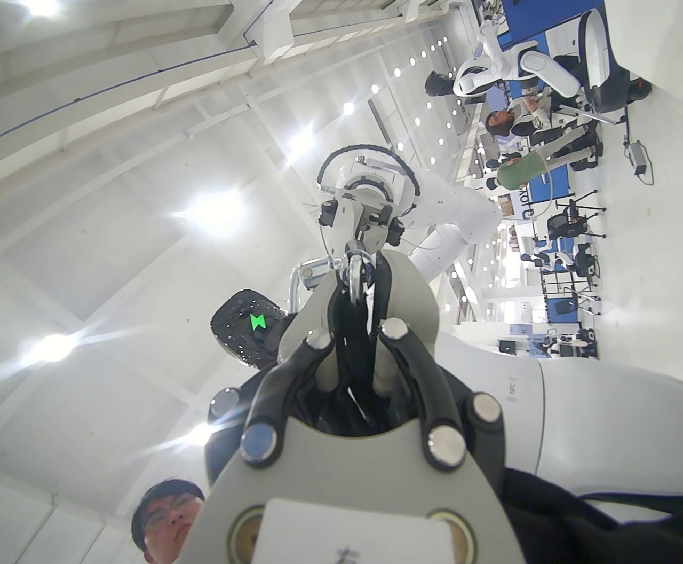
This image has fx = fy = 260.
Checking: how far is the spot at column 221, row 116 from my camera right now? Approx. 335.0 cm.
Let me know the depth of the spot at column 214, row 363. Approx. 326.3 cm.
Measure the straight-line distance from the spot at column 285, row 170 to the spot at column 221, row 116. Approx. 116.4 cm.
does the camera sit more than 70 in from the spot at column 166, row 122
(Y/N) Y.
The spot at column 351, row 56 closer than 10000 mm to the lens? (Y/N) Y.
